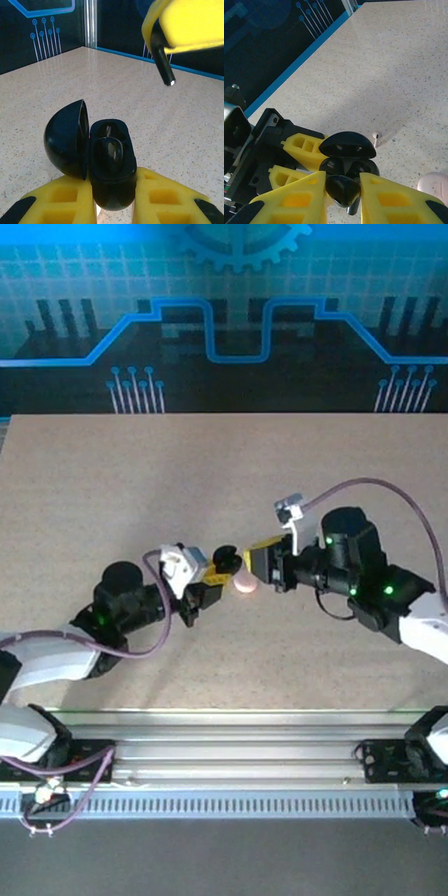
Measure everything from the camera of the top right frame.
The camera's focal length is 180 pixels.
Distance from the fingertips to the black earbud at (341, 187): 0.8 cm.
